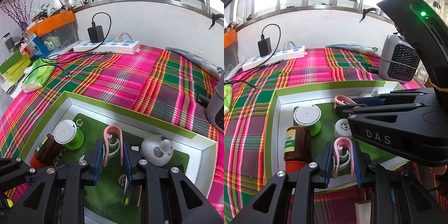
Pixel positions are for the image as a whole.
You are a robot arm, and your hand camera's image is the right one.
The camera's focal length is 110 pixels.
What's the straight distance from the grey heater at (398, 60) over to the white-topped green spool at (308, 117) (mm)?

240 mm

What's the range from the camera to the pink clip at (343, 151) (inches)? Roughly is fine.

5 in

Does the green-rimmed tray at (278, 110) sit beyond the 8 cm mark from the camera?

Yes

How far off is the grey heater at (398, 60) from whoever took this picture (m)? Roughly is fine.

0.20 m

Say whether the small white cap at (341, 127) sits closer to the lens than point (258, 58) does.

Yes

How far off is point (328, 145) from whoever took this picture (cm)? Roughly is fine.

11 cm

